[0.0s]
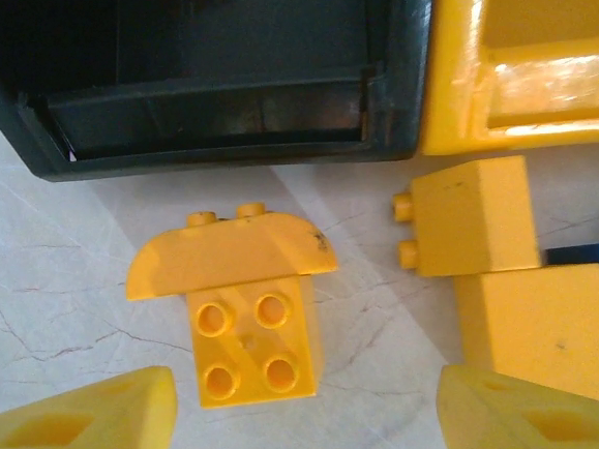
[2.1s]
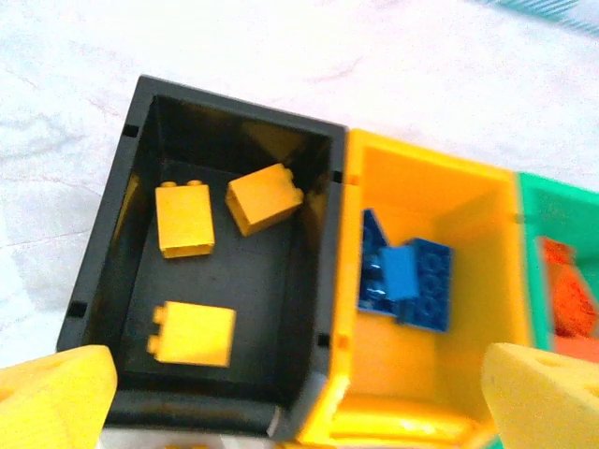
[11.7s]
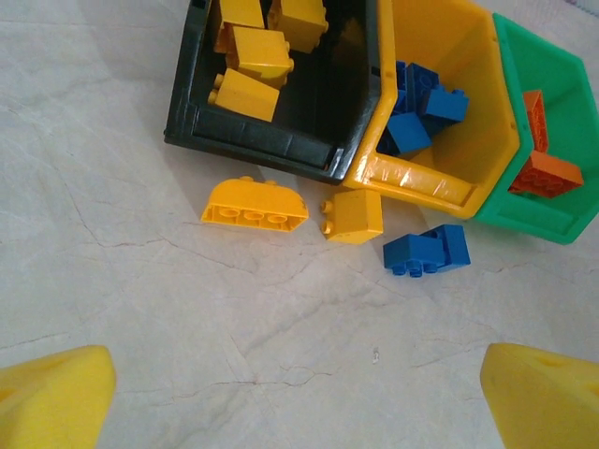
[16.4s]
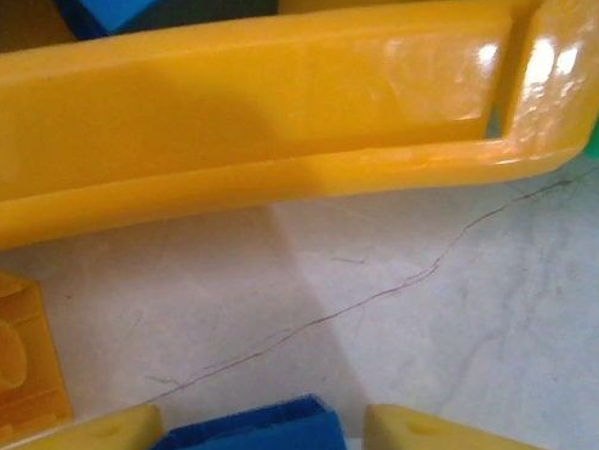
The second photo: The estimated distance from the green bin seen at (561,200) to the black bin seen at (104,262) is 28 cm.
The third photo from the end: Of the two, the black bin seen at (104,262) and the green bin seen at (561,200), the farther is the green bin.
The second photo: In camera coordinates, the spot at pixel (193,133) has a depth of 23 cm.
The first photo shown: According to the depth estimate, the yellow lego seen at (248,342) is 11 cm from the camera.
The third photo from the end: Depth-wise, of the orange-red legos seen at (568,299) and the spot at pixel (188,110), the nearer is the spot at pixel (188,110).
